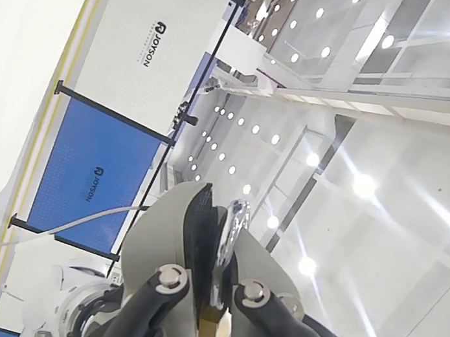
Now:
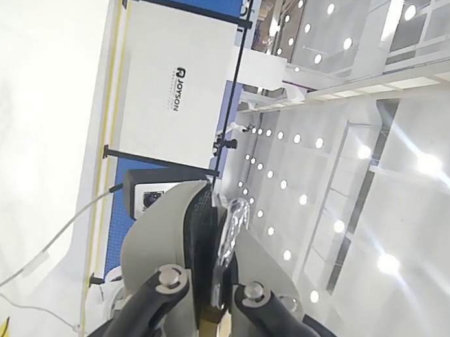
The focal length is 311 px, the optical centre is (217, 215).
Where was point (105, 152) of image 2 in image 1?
[58, 88]
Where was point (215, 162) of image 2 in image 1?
[174, 132]
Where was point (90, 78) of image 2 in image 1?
[74, 8]
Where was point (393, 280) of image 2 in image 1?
[308, 282]
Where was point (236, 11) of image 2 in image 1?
out of view
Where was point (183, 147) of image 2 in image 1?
[144, 107]
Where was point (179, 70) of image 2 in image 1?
[159, 25]
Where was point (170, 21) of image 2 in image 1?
out of view
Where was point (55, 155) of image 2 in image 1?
[18, 82]
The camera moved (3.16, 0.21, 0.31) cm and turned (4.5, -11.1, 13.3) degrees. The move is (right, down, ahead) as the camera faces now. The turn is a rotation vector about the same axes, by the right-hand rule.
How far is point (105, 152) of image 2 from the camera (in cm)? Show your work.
In image 1: (58, 88)
Lens distortion: small
With the camera's turn undone = (58, 88) rotated by (-4.5, 11.1, -13.3) degrees = (111, 153)
Parallax in x = 111 - 105 = 6 px, too small to triangulate
Depth by eye ~ 311.9 cm
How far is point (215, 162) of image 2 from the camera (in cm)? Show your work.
In image 1: (174, 132)
Lens distortion: small
With the camera's turn undone = (174, 132) rotated by (-4.5, 11.1, -13.3) degrees = (220, 163)
Parallax in x = 220 - 215 = 5 px, too small to triangulate
Depth by eye ~ 322.5 cm
